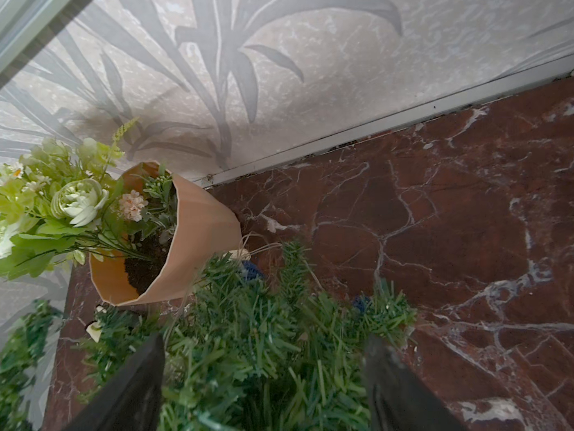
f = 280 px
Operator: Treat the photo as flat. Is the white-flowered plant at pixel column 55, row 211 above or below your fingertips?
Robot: In the photo, the white-flowered plant at pixel column 55, row 211 is above the fingertips.
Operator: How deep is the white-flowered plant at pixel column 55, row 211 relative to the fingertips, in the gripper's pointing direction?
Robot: 20.1 cm along the approach axis.
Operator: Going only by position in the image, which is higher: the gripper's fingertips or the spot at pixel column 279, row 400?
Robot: The gripper's fingertips are higher in the image.
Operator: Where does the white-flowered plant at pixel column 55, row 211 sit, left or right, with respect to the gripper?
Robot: The answer is left.
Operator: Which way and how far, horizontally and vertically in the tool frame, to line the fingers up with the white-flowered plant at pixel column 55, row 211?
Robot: It's 23.2 cm to the left and 7.3 cm down in the gripper's frame.
